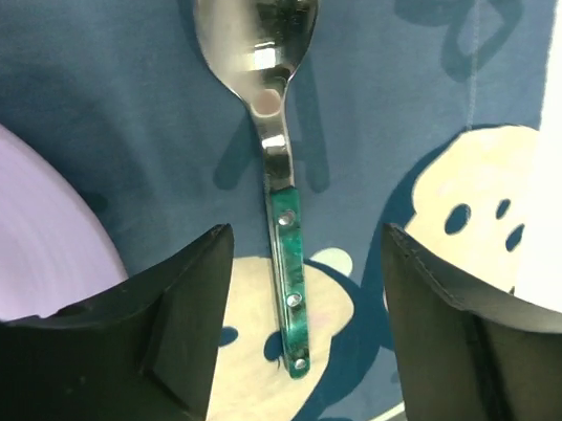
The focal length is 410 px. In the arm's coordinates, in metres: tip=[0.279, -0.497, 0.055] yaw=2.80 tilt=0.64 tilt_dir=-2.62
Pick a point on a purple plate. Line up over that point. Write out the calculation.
Purple plate: at (39, 253)
Going straight down, the gripper lands at: (283, 212)
Offset right in the picture: about -0.086 m
Offset up in the picture: about 0.001 m
Picture right, in the arm's axes = (cos(yaw), sin(yaw)) = (cos(2.80), sin(2.80)) = (-0.942, 0.335)
Picture up, in the arm's axes = (-sin(yaw), cos(yaw)) = (-0.335, -0.942)
Move = offset right * picture right + offset up * picture up = -0.086 * (-0.942, 0.335) + 0.001 * (-0.335, -0.942) = (0.081, -0.030) m
Goal = tip + move = (0.279, -0.497) + (0.081, -0.030) = (0.360, -0.527) m
Distance to move = sqrt(0.081^2 + (-0.030)^2) = 0.086 m
Lined up before moving (within 0.02 m)? 0.086 >= 0.02, so no
